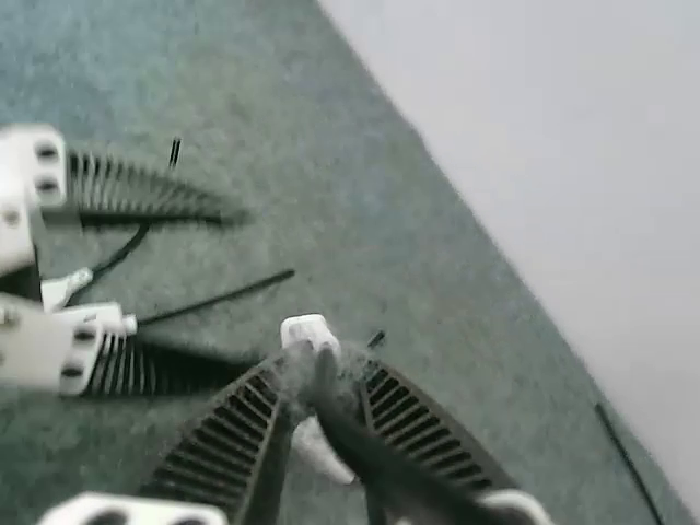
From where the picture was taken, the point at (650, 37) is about 38 centimetres away.
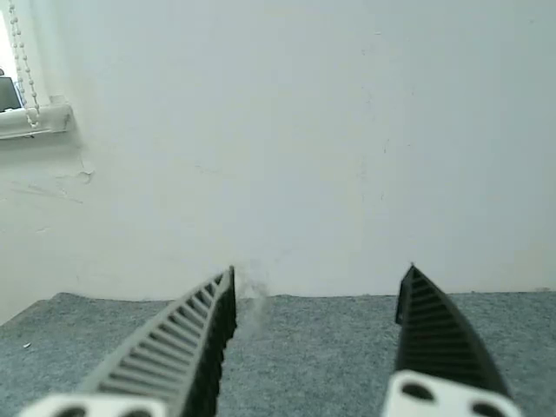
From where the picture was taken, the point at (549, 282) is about 46 centimetres away.
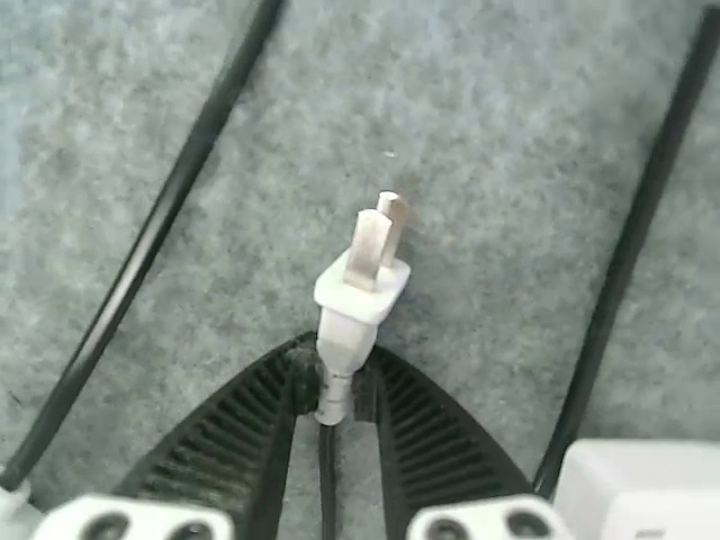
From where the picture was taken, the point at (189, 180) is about 11 centimetres away.
